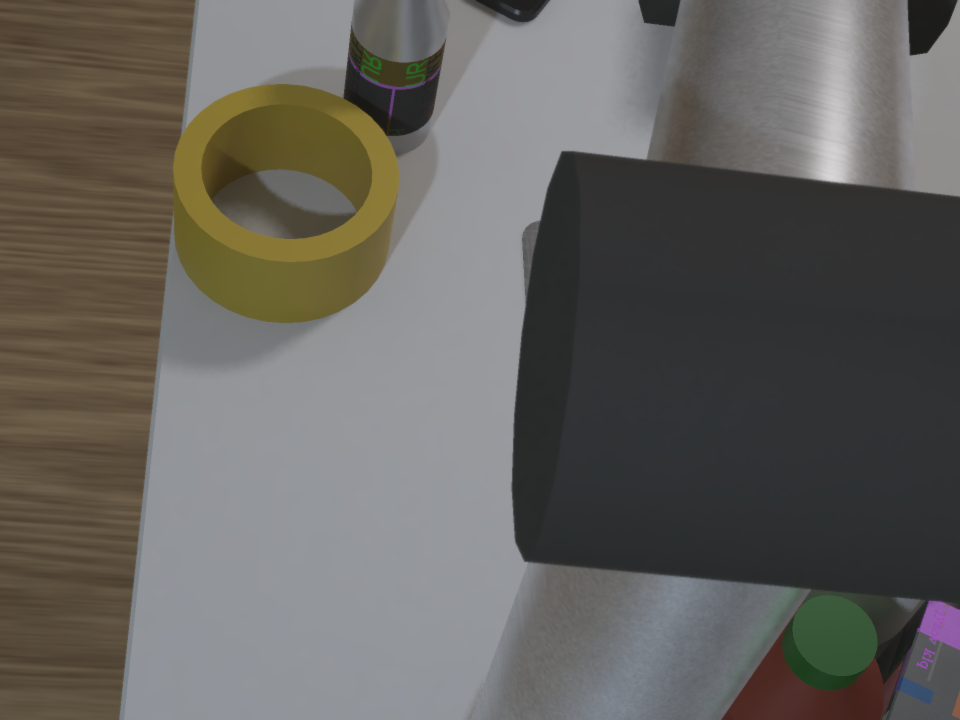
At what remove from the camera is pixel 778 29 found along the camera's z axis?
34.0cm

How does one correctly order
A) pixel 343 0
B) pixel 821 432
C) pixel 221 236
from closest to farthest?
1. pixel 821 432
2. pixel 221 236
3. pixel 343 0

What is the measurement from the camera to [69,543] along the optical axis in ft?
5.26

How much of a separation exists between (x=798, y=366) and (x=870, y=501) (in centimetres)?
2.3

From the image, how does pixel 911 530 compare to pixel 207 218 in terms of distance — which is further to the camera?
pixel 207 218

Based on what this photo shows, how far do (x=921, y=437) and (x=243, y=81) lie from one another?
67.0 cm

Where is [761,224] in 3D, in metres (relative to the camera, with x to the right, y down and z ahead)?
(0.041, -0.020, 0.265)

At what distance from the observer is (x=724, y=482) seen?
26.0cm

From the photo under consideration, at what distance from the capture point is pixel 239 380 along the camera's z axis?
2.611ft

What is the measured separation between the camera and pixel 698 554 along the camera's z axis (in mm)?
271

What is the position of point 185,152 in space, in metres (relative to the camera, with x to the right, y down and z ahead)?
(-0.131, -0.092, 0.799)

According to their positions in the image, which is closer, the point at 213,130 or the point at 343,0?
the point at 213,130

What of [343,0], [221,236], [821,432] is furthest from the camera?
[343,0]

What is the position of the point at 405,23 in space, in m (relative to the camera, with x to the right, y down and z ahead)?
(-0.033, -0.150, 0.803)

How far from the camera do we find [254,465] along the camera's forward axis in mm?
774

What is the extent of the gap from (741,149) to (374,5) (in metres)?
0.52

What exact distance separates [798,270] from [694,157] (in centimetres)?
5.3

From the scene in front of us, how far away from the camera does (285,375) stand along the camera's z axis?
0.80 metres

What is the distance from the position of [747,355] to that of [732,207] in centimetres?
2.4

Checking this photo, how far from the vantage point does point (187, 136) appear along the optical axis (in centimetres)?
80.4

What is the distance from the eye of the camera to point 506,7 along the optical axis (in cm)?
92.8

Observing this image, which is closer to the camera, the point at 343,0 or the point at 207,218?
the point at 207,218

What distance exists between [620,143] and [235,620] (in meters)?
0.32
